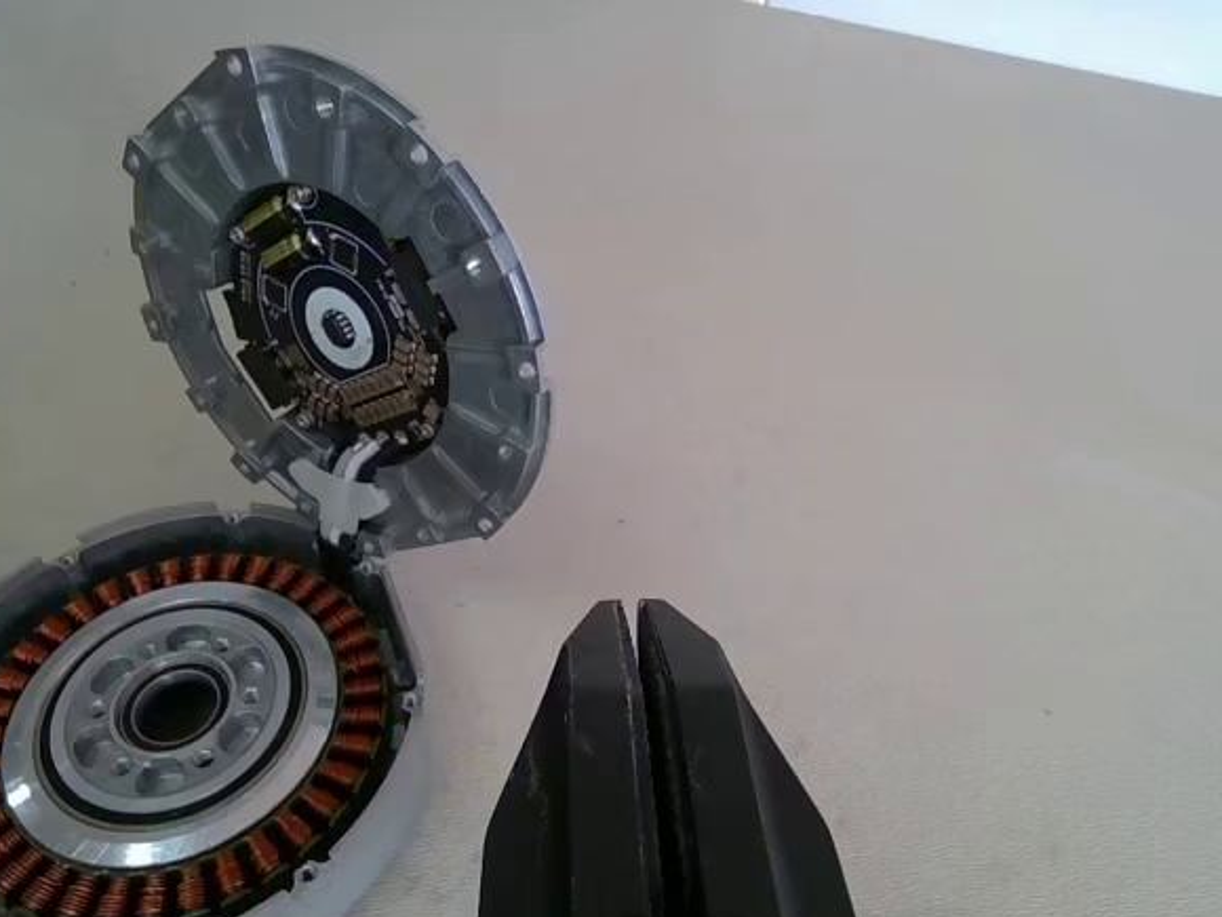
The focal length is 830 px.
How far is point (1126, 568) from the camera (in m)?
0.21
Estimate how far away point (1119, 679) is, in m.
0.19
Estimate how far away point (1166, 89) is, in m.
0.47
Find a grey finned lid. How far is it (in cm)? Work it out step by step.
Location: (274, 114)
Edge pixels: (191, 84), (495, 530)
Span in pixels = √((495 − 191)² + (530 − 84)²) = 540 px
Physical span ≈ 8.9 cm
Distance from the camera = focal length × physical span / span in pixels = 830 × 8.9 / 540 = 13.7 cm
